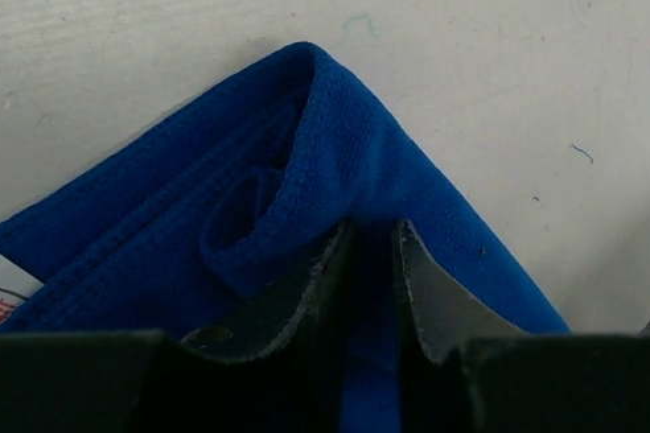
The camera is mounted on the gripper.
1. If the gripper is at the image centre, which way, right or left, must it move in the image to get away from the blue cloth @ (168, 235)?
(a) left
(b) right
(b) right
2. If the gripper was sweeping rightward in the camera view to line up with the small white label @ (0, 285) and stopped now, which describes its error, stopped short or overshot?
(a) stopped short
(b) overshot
(b) overshot
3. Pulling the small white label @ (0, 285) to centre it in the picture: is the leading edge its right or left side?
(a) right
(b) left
(a) right
